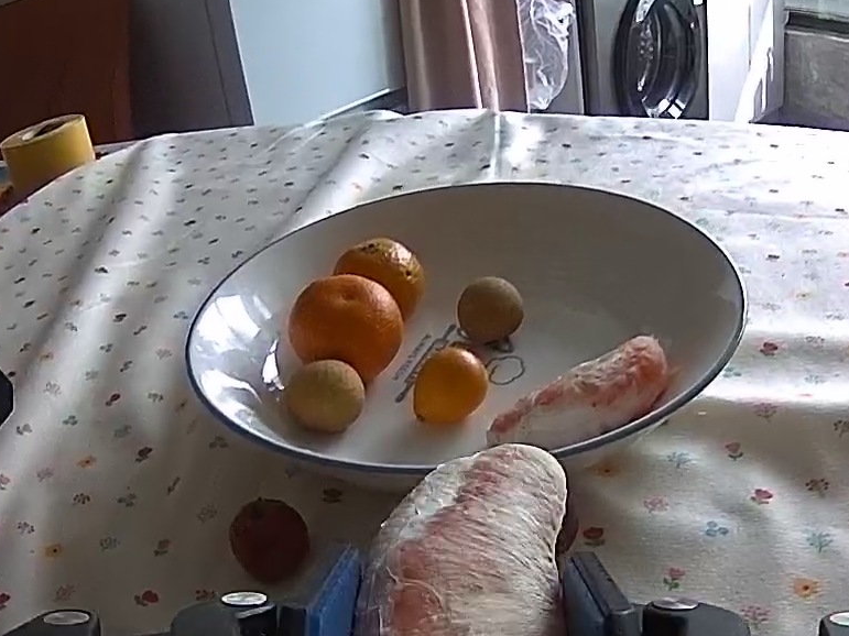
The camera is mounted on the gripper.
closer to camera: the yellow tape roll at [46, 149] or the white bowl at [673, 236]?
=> white bowl
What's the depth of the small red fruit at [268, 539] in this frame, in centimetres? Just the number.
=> 24.1
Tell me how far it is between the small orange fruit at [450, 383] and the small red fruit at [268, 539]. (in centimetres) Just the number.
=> 8.5
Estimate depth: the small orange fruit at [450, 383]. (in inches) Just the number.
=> 11.3
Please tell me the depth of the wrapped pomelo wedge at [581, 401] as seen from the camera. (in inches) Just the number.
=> 10.1
